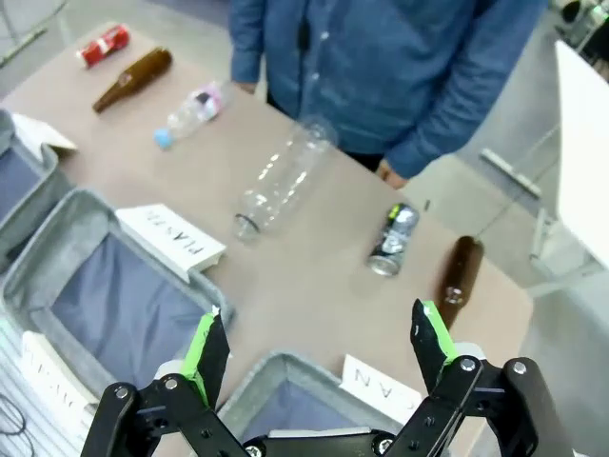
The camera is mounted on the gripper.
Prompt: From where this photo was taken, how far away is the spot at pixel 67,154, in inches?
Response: approximately 20.9 inches

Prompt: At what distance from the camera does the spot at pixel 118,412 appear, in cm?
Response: approximately 8.0 centimetres

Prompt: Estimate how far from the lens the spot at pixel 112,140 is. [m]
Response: approximately 0.558 metres

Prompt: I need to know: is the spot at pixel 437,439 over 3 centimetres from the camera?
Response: yes

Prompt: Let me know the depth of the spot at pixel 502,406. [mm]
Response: approximately 87 millimetres

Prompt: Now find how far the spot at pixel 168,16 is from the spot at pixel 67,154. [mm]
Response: approximately 2172 millimetres

